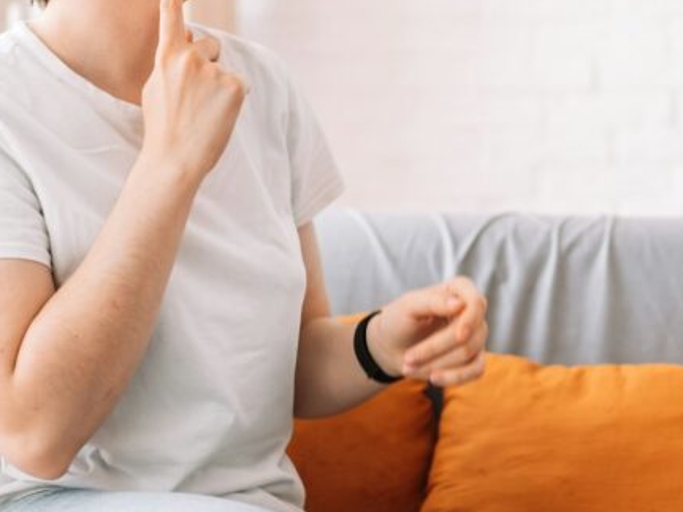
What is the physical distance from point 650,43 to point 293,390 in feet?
5.21

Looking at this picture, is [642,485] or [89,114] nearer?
[89,114]

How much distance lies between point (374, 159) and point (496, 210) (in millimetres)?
280

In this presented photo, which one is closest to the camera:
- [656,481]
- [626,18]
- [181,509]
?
[181,509]

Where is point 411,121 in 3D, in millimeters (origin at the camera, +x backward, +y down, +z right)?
(-3483, -283, 146)

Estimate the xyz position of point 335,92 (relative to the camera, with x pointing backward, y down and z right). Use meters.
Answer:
(-3.51, -0.34, -0.01)

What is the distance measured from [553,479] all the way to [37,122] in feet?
2.83

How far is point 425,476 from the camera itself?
2.34 metres

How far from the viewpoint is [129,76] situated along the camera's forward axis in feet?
6.16

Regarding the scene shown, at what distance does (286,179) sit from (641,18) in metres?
1.51

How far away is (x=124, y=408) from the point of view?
1.78m

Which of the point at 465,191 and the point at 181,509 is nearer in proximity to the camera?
the point at 181,509

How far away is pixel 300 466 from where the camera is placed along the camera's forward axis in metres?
2.26

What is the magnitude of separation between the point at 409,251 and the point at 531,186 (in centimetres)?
99

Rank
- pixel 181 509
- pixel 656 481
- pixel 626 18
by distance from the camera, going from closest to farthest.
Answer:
pixel 181 509
pixel 656 481
pixel 626 18

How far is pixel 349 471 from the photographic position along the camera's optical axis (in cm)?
227

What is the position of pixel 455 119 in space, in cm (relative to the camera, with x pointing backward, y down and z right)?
(-345, -28, 24)

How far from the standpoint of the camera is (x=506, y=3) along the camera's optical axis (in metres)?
3.39

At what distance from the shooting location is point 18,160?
1.74 meters

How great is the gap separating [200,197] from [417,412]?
61cm

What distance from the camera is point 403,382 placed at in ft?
7.69

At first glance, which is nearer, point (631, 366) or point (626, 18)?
point (631, 366)

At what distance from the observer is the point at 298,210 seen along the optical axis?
204 centimetres
